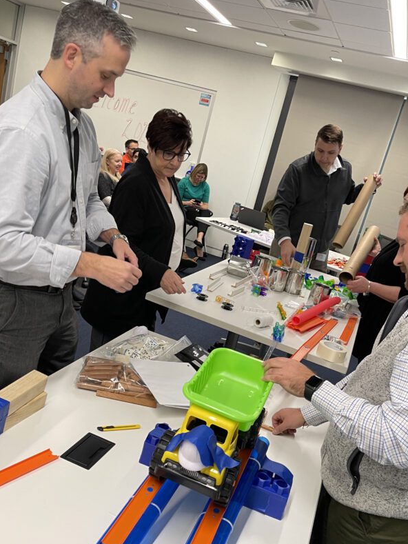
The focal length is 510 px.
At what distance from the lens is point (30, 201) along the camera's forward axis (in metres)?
1.42

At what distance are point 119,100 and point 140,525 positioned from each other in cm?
872

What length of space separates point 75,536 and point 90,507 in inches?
3.5

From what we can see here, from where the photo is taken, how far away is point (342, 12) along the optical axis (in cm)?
453

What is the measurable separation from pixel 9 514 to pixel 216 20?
6305mm

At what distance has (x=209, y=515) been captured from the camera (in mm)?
1067

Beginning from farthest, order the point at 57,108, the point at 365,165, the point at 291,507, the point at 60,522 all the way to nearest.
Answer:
the point at 365,165, the point at 57,108, the point at 291,507, the point at 60,522

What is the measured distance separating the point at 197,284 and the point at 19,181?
1532 millimetres

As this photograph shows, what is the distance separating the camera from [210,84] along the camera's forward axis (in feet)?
27.3

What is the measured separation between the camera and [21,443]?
49.7 inches

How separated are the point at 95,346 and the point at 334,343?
1122 mm

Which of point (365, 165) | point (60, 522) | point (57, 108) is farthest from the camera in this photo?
point (365, 165)

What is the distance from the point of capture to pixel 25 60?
9.45 m

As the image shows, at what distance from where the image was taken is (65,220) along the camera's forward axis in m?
1.59

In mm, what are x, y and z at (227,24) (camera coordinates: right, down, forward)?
(282, -3014, 6340)

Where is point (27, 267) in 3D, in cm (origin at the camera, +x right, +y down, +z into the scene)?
(-48, -1, 139)

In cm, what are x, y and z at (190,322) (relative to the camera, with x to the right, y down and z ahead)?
(-14, 51, 521)

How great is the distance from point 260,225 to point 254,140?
1956mm

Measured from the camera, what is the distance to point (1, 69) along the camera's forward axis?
9.43 metres

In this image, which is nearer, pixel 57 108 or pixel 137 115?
pixel 57 108

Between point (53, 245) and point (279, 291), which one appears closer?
point (53, 245)

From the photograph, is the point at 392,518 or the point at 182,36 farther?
the point at 182,36

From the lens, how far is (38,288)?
5.23 ft
